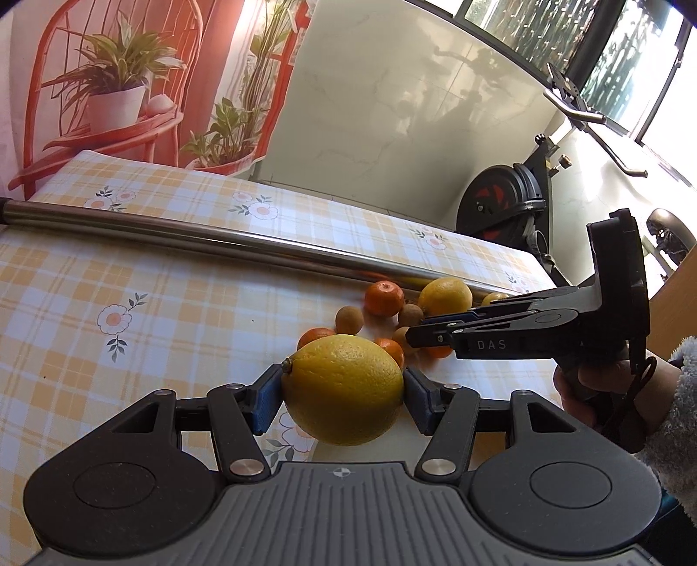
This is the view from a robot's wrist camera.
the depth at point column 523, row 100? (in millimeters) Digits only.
1234
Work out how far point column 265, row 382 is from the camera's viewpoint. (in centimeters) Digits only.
11.6
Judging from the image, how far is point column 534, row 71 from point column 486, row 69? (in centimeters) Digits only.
29.0
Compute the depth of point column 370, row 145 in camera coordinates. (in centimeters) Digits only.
135.3
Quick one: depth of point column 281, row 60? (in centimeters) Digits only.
84.9
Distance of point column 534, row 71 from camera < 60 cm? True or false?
False
